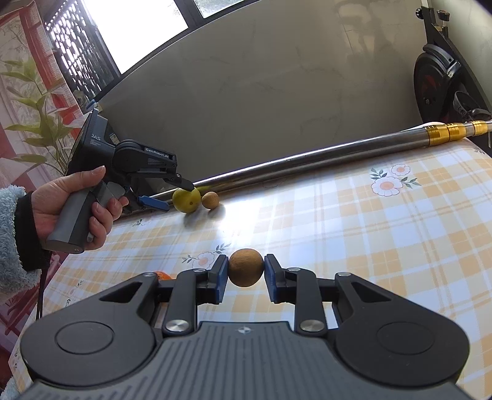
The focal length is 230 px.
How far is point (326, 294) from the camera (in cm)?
8.5
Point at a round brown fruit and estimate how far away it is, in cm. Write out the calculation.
Pixel: (245, 267)
Endpoints: (246, 248), (246, 287)
Size in the image = 287 - 248 = 39 px
Real size ≈ 2.2 cm
Distance = focal length · real size / size in the image = 230 · 2.2 / 39 = 13.0 cm
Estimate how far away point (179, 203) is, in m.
0.367
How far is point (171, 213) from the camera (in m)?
0.415
